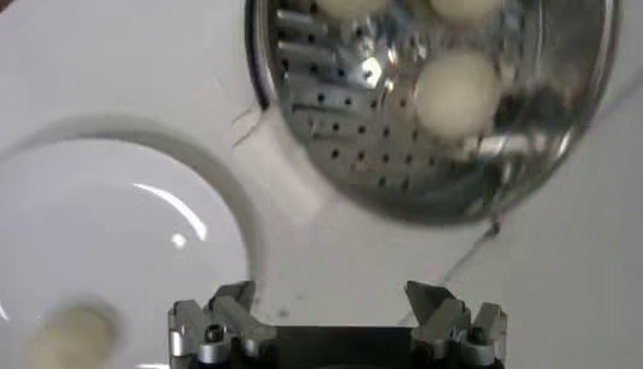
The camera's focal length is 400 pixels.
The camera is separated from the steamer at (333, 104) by 13.9 in.
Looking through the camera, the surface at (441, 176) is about 15.3 in away.
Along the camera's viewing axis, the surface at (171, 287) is 18.5 in out.
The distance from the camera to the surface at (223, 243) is 18.8 in.
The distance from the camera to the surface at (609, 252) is 27.1 in.
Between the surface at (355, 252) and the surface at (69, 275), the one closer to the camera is the surface at (69, 275).
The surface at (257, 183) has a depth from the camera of 19.0 in.
